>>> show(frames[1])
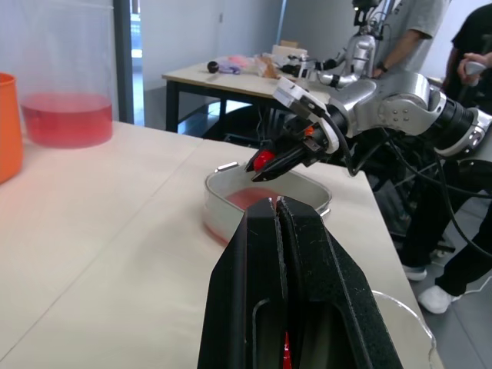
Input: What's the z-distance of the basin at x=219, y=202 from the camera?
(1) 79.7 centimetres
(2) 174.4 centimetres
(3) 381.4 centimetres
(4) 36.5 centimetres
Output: (4) 36.5 centimetres
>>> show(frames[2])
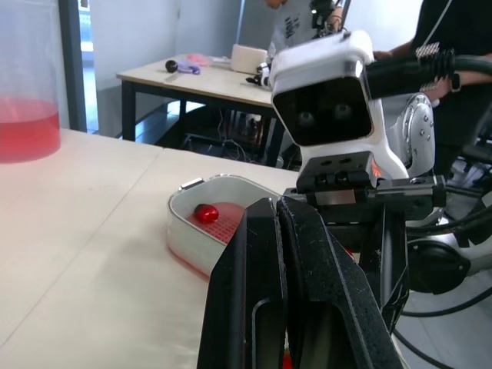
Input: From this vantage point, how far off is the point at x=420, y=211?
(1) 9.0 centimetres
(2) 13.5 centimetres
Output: (2) 13.5 centimetres
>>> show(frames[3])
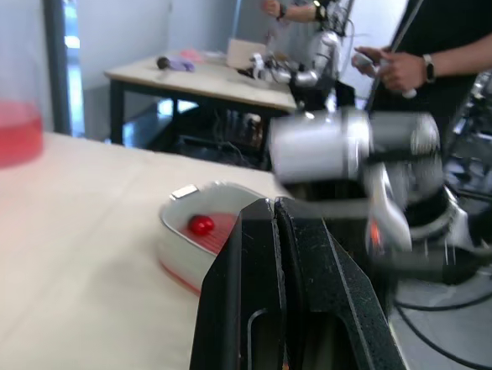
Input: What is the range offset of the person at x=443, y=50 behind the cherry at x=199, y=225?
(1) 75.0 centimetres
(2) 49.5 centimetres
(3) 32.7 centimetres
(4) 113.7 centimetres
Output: (2) 49.5 centimetres
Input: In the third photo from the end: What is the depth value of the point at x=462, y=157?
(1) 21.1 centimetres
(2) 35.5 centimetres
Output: (2) 35.5 centimetres
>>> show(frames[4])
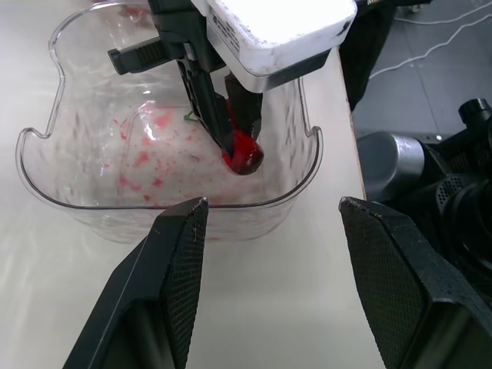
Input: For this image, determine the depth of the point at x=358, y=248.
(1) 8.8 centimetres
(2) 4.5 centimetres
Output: (1) 8.8 centimetres
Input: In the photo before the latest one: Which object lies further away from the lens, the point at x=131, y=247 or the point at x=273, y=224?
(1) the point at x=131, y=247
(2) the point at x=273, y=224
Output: (1) the point at x=131, y=247
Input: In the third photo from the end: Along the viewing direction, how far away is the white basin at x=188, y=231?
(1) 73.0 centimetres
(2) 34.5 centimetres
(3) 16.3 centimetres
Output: (2) 34.5 centimetres
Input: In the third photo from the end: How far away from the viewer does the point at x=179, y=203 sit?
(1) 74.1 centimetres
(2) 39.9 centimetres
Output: (2) 39.9 centimetres
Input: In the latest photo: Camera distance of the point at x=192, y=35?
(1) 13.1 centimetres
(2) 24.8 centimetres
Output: (1) 13.1 centimetres
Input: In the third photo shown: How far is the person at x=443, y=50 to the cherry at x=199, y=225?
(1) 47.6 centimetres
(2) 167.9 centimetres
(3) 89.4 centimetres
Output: (3) 89.4 centimetres
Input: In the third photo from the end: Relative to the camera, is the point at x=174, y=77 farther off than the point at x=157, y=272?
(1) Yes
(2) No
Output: (1) Yes
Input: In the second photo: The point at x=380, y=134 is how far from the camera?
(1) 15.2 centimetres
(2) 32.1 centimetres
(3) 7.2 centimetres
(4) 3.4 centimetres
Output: (1) 15.2 centimetres
